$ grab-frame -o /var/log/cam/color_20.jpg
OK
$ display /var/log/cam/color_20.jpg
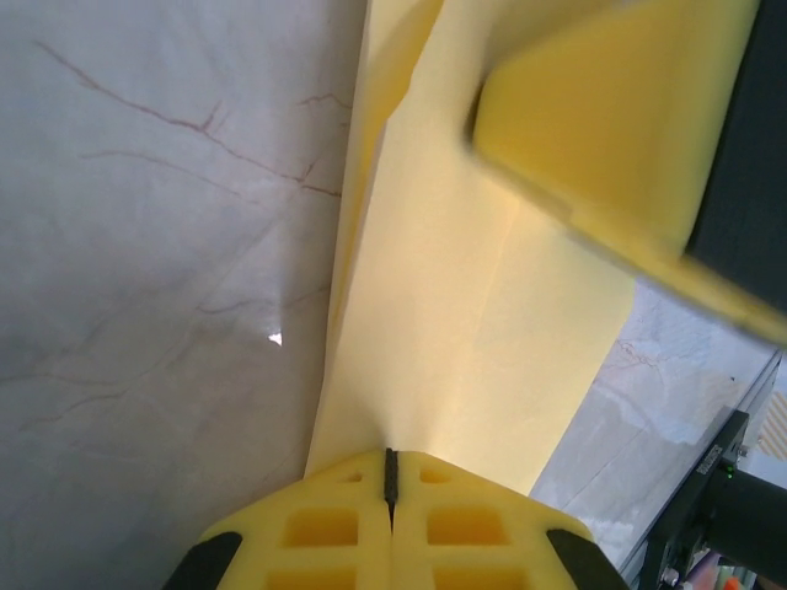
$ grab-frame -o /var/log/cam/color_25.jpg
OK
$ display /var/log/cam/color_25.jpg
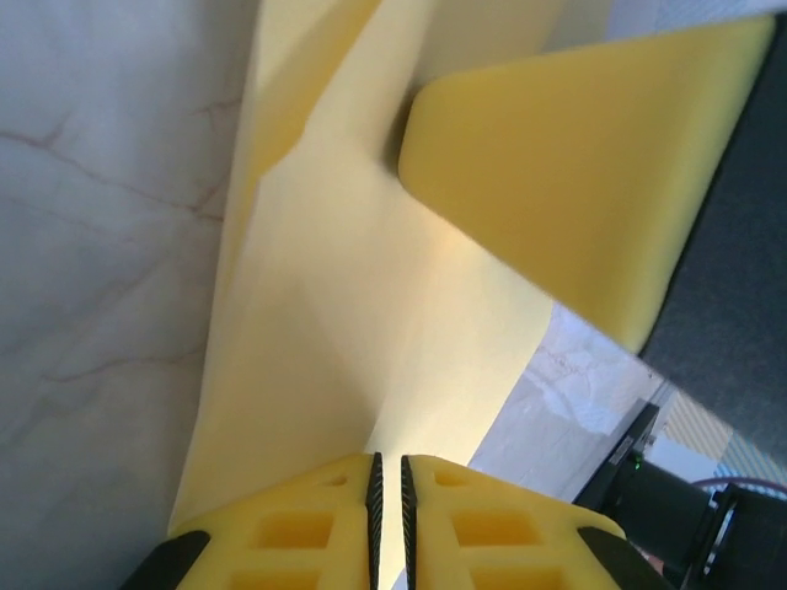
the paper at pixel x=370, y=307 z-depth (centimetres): 8
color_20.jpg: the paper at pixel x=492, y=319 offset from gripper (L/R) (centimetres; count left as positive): -2
